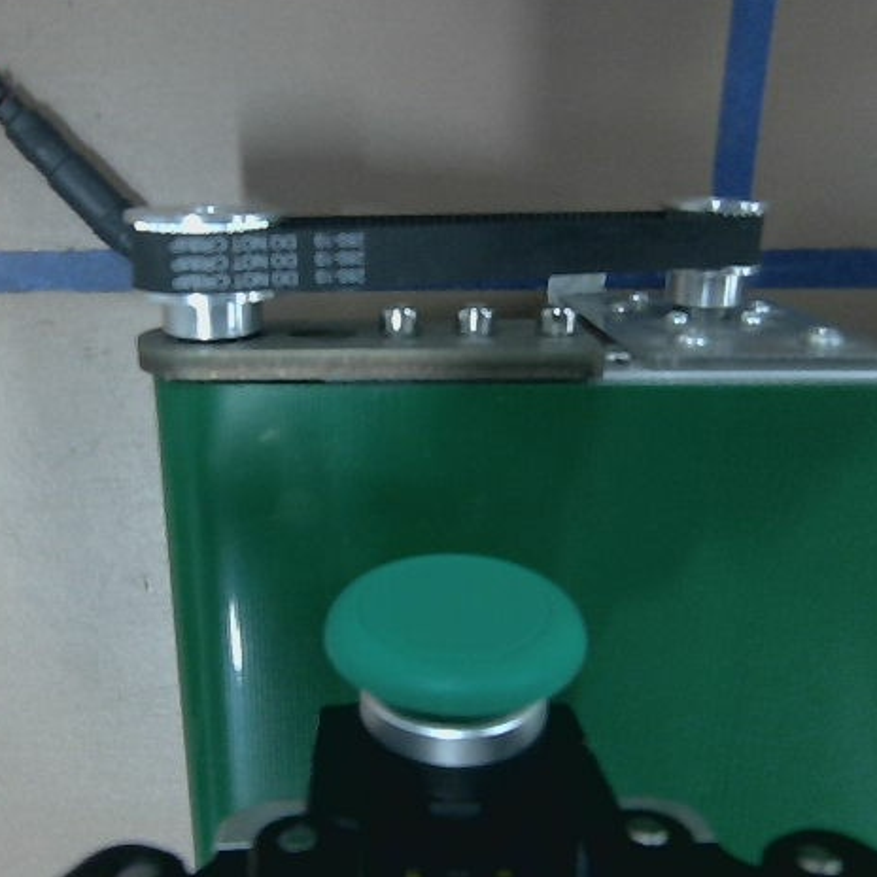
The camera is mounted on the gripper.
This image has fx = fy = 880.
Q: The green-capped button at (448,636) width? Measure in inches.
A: Roughly 1.7 in
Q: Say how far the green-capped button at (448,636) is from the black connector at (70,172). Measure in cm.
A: Roughly 13.9 cm
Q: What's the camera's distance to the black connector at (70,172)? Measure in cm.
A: Roughly 20.3 cm
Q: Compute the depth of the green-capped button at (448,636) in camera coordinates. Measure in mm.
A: Roughly 140 mm
